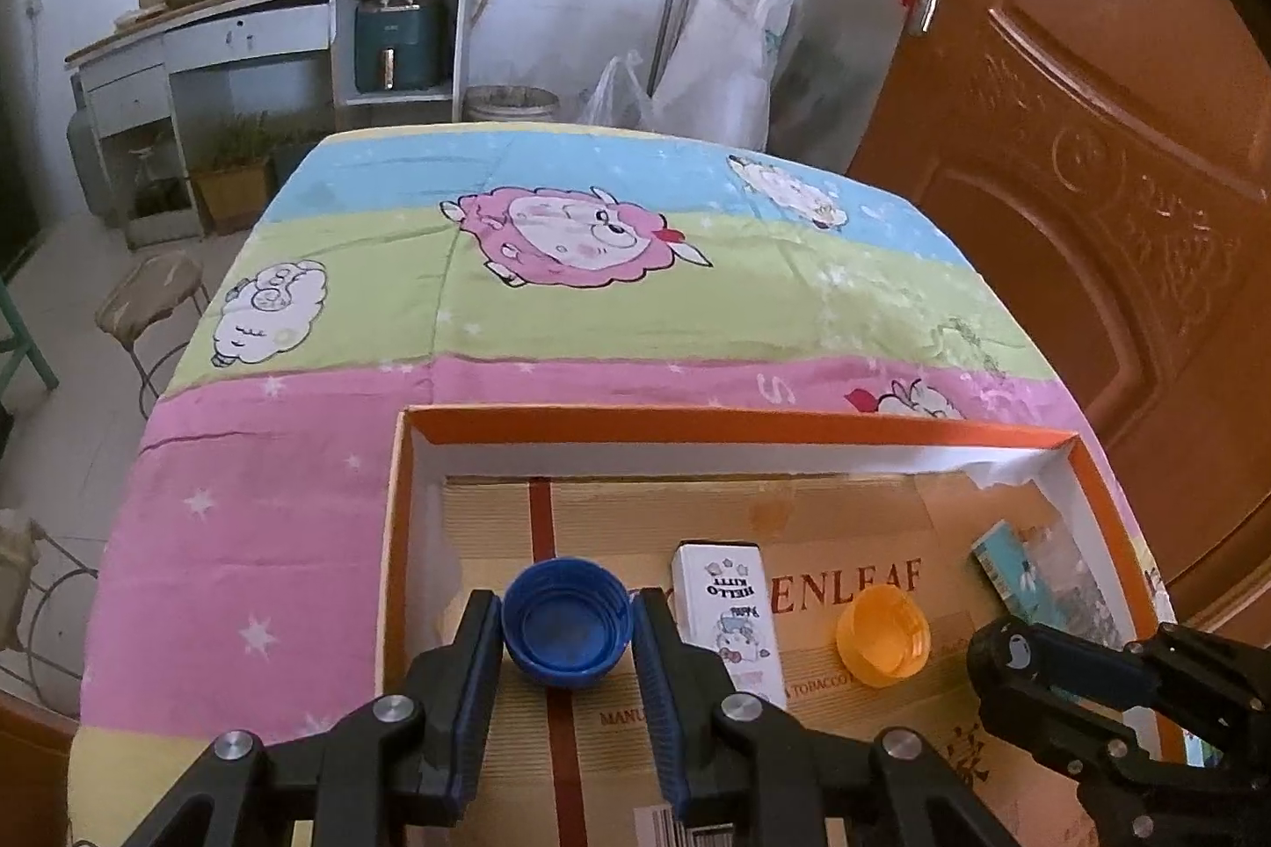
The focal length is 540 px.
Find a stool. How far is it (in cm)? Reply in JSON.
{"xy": [162, 281], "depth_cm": 76.9}
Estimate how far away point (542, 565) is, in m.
0.125
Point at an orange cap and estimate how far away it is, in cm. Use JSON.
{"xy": [884, 634], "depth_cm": 13.2}
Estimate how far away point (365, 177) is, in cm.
28.0
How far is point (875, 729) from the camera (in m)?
0.125
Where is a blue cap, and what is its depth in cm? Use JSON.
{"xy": [567, 622], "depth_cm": 12.6}
